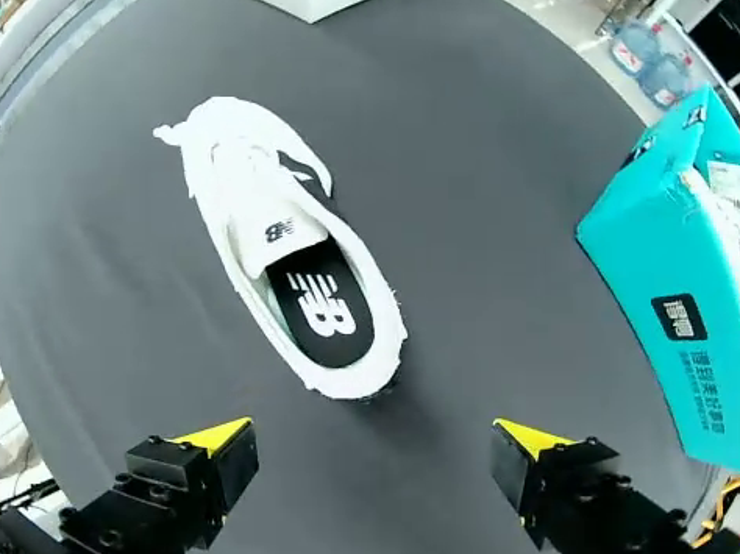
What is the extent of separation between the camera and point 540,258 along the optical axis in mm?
286

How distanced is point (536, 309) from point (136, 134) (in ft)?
1.577

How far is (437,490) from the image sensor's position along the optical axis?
0.246m

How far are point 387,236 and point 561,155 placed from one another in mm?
228

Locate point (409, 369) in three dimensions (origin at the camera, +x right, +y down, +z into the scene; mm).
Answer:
(33, 76, 264)

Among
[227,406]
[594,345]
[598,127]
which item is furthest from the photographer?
[598,127]

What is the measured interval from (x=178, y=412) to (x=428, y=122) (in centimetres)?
37.1

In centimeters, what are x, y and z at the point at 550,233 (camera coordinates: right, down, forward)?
(17.9, -4.7, 29.1)

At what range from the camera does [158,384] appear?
9.86 inches

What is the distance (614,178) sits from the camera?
0.302 m

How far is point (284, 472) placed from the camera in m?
0.243

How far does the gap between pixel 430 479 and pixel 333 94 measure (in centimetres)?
38.9

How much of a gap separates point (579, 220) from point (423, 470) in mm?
296

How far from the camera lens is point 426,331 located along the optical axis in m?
0.270

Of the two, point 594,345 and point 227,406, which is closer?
point 227,406

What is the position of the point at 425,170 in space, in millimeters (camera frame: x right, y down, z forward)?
(51, -101, 295)

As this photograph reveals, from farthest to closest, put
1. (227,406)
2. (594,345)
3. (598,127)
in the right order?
(598,127) → (594,345) → (227,406)

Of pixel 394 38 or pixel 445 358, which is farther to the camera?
pixel 394 38

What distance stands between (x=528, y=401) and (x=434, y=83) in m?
0.344

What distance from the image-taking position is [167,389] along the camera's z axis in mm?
250

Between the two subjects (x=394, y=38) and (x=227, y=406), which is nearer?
(x=227, y=406)

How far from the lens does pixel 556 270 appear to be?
0.935 feet

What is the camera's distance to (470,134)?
0.305 metres
